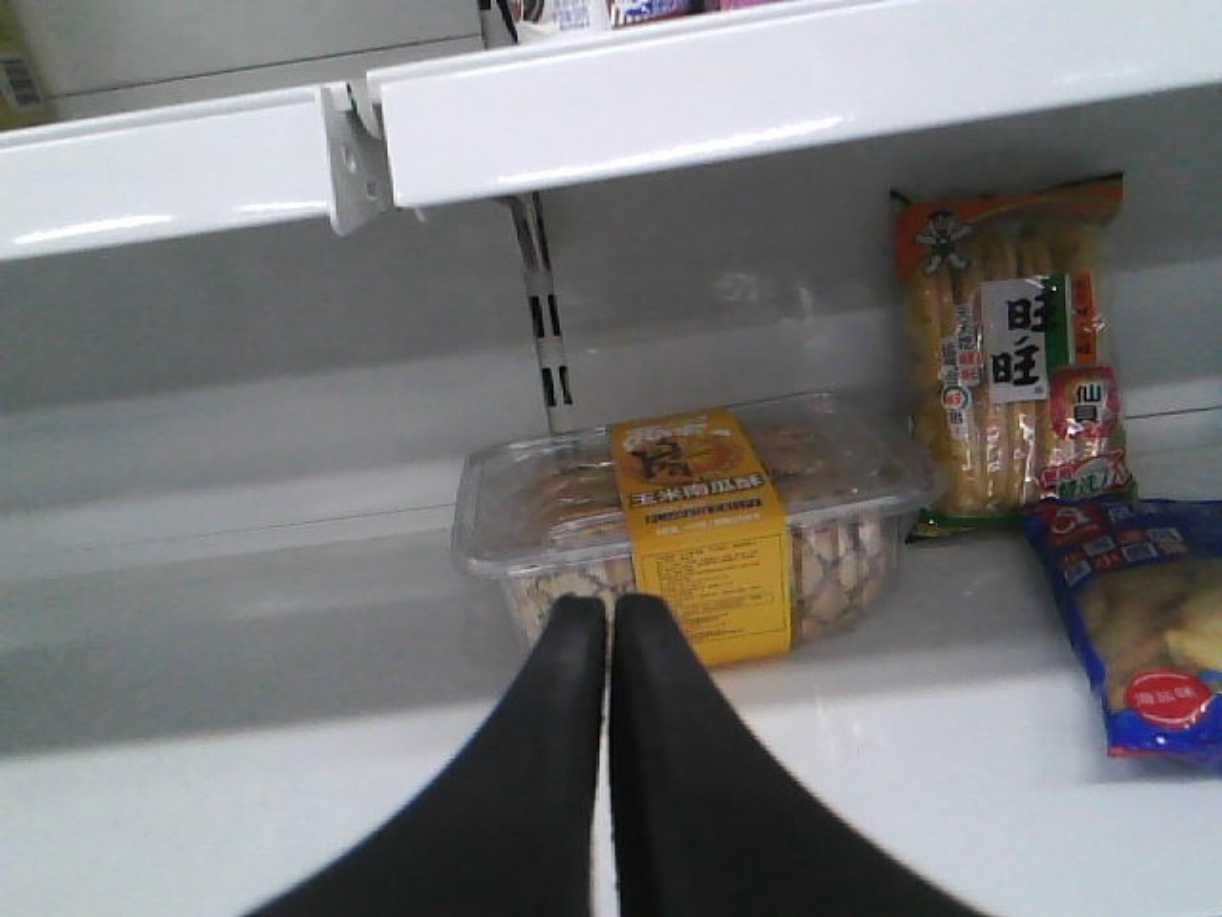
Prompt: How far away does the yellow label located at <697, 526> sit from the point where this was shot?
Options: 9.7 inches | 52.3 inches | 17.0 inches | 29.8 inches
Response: 17.0 inches

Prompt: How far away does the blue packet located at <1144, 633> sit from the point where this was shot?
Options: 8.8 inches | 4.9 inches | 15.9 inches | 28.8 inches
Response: 15.9 inches

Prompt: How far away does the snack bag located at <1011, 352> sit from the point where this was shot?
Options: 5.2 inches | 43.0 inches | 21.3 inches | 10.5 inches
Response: 21.3 inches

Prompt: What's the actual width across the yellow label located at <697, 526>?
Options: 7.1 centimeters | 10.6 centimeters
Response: 7.1 centimeters

